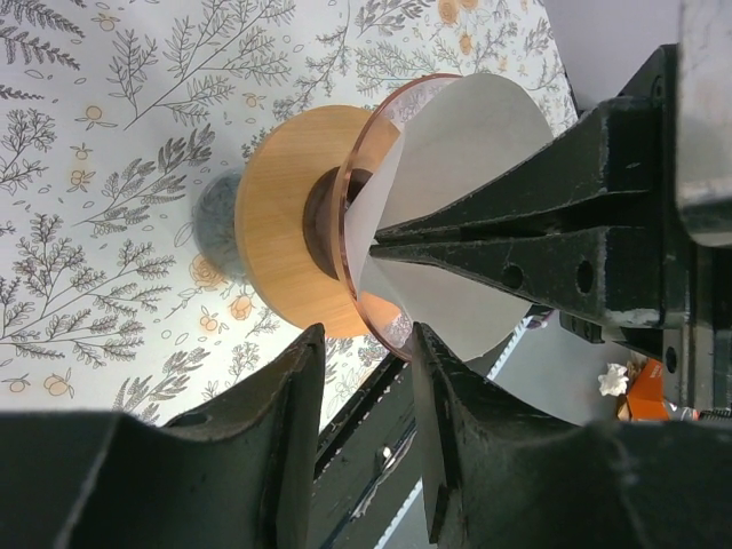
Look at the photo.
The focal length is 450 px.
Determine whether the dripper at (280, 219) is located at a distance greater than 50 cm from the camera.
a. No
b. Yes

a. No

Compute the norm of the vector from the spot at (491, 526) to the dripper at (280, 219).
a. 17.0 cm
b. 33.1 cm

a. 17.0 cm

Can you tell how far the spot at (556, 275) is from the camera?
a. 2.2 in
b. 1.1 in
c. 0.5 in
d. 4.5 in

d. 4.5 in

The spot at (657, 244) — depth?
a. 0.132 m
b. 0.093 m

b. 0.093 m

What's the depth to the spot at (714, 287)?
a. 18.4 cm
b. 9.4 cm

b. 9.4 cm

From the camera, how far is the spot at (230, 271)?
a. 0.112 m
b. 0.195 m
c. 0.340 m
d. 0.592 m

c. 0.340 m

